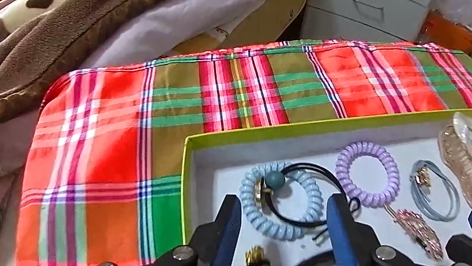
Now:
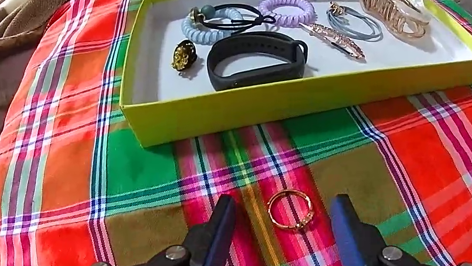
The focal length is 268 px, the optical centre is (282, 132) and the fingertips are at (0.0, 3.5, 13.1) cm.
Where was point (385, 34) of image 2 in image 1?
[461, 203]
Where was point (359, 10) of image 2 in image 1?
[437, 160]
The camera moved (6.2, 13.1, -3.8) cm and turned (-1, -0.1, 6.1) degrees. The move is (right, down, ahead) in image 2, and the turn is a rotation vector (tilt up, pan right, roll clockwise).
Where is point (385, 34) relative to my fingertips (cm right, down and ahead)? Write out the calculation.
In image 1: (461, 203)
Lens distortion: too large to triangulate
Estimated depth ≈ 22.4 cm
Right of the camera ≈ 9.6 cm
Down from the camera ≈ -9.0 cm
Offset = (right, down, depth) − fingertips = (9.6, -9.0, 22.4) − (0.0, 3.5, 13.1) = (9.6, -12.5, 9.3) cm
Would closing now pinch that exact spot? no
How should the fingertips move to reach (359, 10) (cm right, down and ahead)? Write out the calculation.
In image 1: (437, 160)
Lens distortion: too large to triangulate
Estimated depth ≈ 25.0 cm
Right of the camera ≈ 7.9 cm
Down from the camera ≈ -12.7 cm
Offset = (right, down, depth) − fingertips = (7.9, -12.7, 25.0) − (0.0, 3.5, 13.1) = (7.9, -16.2, 11.9) cm
Would closing now pinch that exact spot? no
